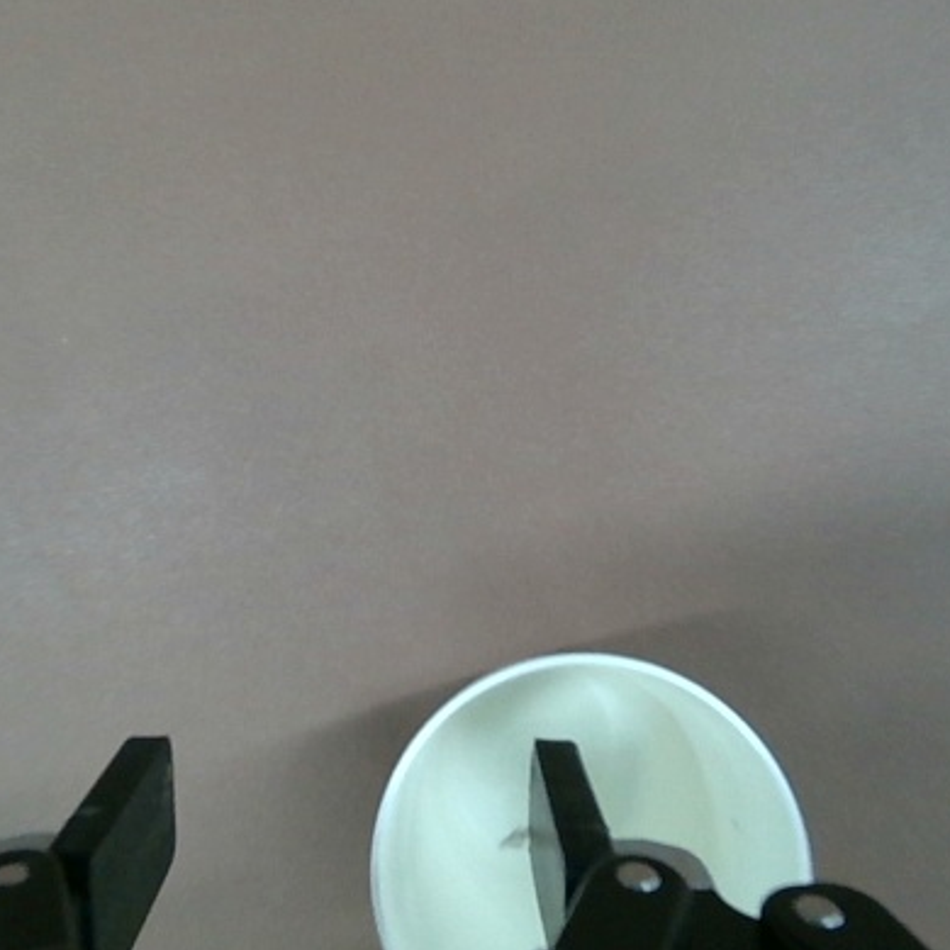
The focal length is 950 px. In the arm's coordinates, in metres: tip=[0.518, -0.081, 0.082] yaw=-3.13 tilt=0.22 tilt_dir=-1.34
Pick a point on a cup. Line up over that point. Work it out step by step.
Cup: pixel (461, 841)
Spot straight below the gripper: (386, 732)
Offset right in the picture ≈ 0.019 m
Offset up in the picture ≈ -0.026 m
Picture right, in the arm's axes = (cos(yaw), sin(yaw)) = (cos(-3.13), sin(-3.13)) = (-1.000, -0.012)
Picture up, in the arm's axes = (-sin(yaw), cos(yaw)) = (0.012, -1.000)
Move = offset right × picture right + offset up × picture up = 0.019 × (-1.000, -0.012) + (-0.026) × (0.012, -1.000) = (-0.019, 0.026) m
Goal = tip + move = (0.518, -0.081) + (-0.019, 0.026) = (0.499, -0.055) m
Distance to move = √((-0.019)² + 0.026²) = 0.032 m
Already lined up (within 0.02 m)? 0.032 ≥ 0.02, so no
